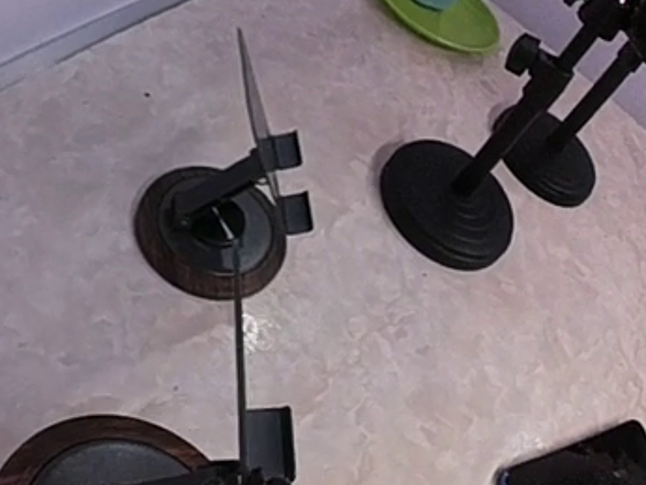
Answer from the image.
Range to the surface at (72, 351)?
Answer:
roughly 12.7 inches
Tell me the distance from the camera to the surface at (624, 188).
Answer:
roughly 25.0 inches
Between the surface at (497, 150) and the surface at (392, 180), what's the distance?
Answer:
roughly 3.1 inches
